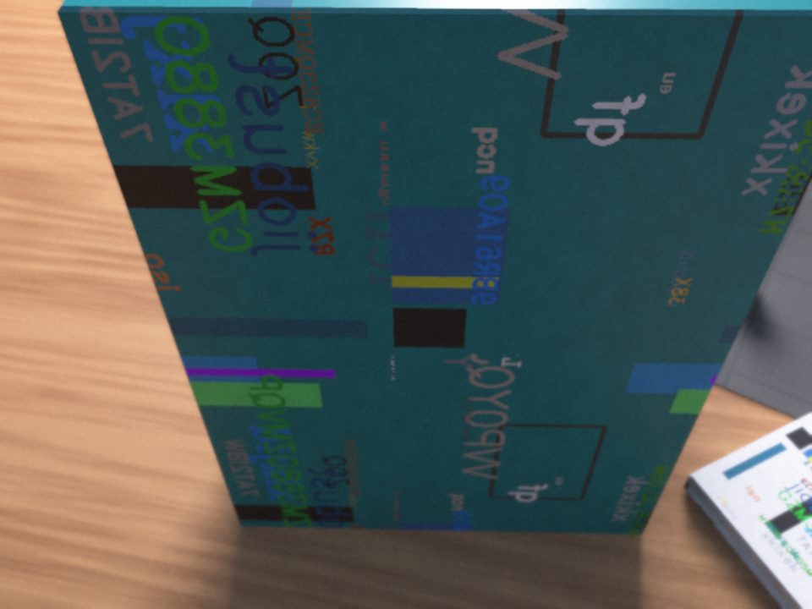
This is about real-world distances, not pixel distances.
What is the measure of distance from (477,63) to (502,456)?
0.146 meters

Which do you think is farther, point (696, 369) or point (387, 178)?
point (696, 369)

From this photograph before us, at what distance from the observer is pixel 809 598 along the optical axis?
272mm

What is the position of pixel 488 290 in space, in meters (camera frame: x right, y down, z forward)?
(0.021, -0.004, 0.201)

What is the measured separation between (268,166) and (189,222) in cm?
2.7

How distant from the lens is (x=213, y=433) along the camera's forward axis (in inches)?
10.03

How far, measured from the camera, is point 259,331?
0.708ft

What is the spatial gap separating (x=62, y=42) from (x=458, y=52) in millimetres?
489

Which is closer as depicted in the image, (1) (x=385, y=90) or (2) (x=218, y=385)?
(1) (x=385, y=90)

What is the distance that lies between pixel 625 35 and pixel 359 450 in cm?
16.0

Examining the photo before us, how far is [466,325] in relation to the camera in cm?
21.2

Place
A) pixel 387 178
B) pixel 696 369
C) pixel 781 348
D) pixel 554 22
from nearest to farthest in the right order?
pixel 554 22 → pixel 387 178 → pixel 696 369 → pixel 781 348

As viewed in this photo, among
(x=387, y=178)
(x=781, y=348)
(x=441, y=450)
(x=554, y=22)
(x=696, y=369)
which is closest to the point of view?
(x=554, y=22)

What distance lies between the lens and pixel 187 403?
0.343m

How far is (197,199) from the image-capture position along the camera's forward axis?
181 millimetres

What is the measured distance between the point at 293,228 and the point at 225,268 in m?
0.023

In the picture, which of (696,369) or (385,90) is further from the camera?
(696,369)

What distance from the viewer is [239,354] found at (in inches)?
8.81

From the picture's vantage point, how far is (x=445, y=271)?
196 mm

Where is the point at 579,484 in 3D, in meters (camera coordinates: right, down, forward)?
(0.060, 0.062, 0.273)

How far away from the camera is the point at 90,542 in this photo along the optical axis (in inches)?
11.83

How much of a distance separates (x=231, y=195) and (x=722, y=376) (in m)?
0.254

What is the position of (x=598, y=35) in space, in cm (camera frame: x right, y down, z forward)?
(3.6, -5.1, 14.8)
